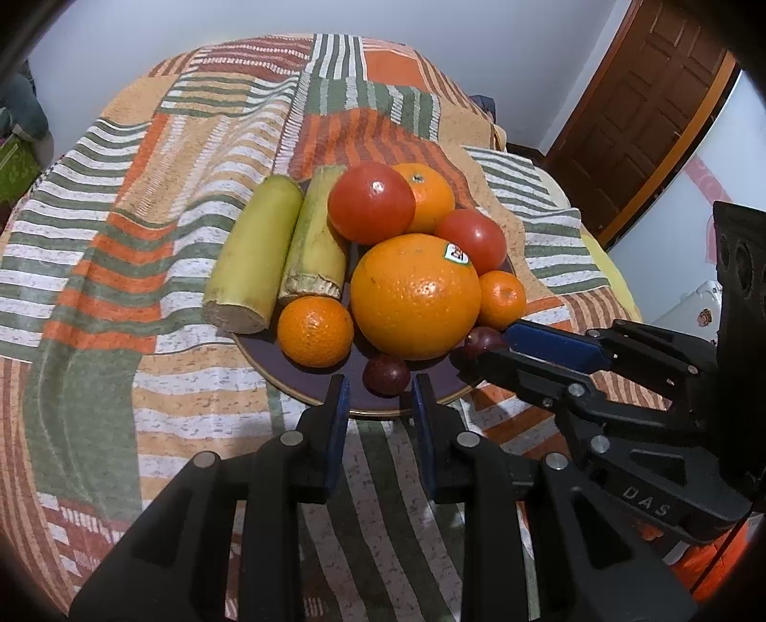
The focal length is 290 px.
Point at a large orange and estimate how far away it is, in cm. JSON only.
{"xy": [415, 297], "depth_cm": 12.4}
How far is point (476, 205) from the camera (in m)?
0.251
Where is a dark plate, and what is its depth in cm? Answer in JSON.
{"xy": [268, 357], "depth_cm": 13.8}
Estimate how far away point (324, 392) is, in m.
0.134
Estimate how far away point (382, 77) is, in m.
0.374
